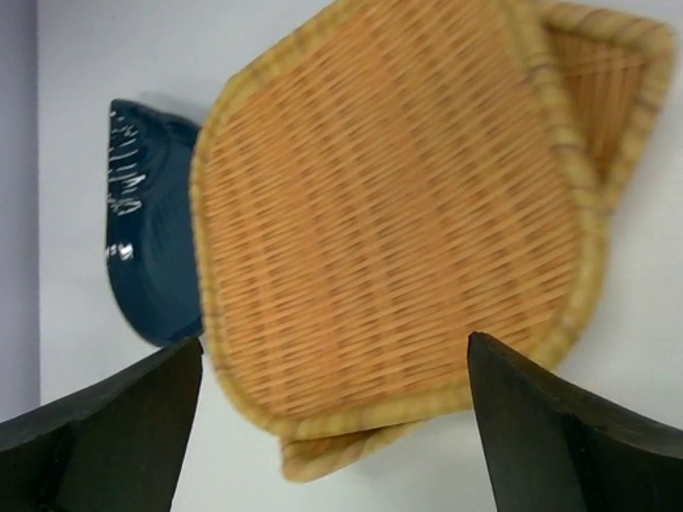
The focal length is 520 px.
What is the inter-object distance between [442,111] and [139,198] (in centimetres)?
25.3

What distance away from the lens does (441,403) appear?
0.602 ft

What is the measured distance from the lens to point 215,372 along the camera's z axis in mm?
257

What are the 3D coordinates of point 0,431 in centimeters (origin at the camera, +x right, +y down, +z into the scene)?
(-5.6, 2.9, 8.4)

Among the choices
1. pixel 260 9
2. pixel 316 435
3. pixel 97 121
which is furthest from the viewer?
pixel 97 121

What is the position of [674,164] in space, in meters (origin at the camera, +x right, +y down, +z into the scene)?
(0.127, -0.035, 0.194)

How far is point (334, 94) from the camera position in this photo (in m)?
0.24

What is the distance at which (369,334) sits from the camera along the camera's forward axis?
20.8 cm

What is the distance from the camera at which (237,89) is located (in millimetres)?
267

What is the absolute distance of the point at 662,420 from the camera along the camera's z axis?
190 millimetres

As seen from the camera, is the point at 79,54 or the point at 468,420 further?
the point at 79,54

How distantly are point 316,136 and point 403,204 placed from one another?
0.06 metres

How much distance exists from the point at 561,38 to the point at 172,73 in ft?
1.06

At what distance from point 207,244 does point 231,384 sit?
7.3 centimetres

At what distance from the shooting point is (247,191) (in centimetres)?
25.9

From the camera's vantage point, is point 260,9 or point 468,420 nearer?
point 468,420

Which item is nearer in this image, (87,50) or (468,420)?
(468,420)

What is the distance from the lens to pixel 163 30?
17.15 inches

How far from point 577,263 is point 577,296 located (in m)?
0.01

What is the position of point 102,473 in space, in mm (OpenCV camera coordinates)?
(-43, 39, 91)

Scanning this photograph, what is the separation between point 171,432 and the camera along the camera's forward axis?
0.408ft

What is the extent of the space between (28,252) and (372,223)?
54.0 cm

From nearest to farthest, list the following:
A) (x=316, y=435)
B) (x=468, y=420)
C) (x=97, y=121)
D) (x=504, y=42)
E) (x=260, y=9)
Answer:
(x=504, y=42) < (x=316, y=435) < (x=468, y=420) < (x=260, y=9) < (x=97, y=121)
